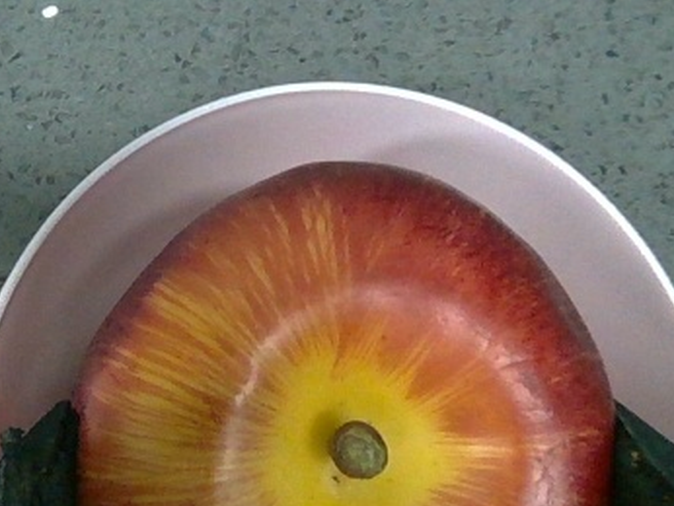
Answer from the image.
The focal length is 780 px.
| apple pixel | x=345, y=442 |
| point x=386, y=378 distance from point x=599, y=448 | 2.6 centimeters. |
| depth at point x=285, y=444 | 8.6 centimeters. |
